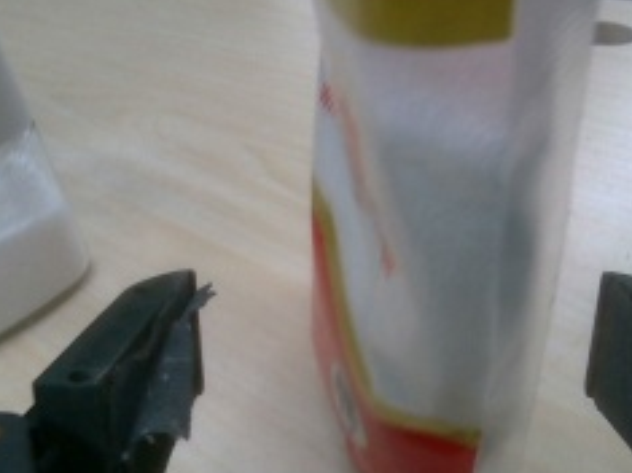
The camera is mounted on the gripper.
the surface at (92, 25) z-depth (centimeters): 49.3
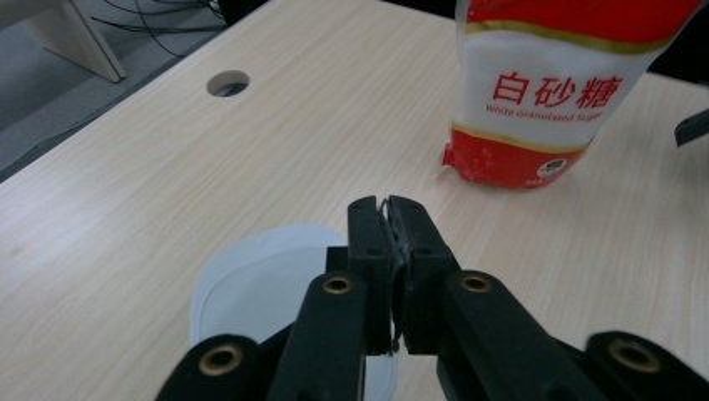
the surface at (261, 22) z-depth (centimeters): 48.6
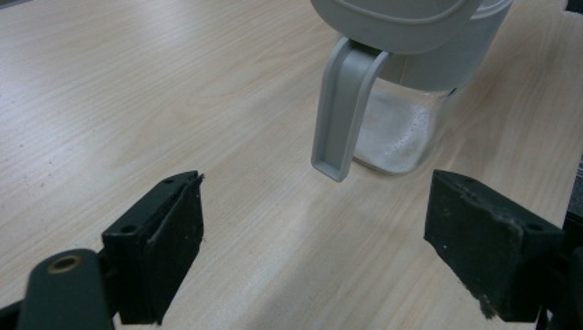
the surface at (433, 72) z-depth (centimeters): 13.4
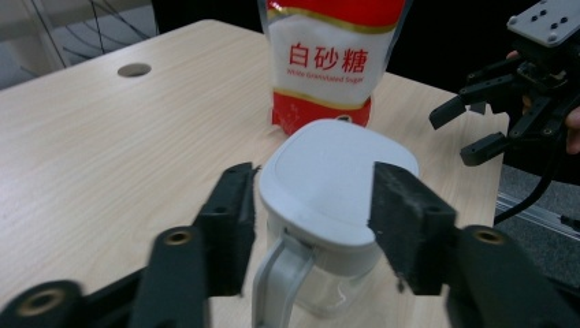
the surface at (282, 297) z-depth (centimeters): 15.0
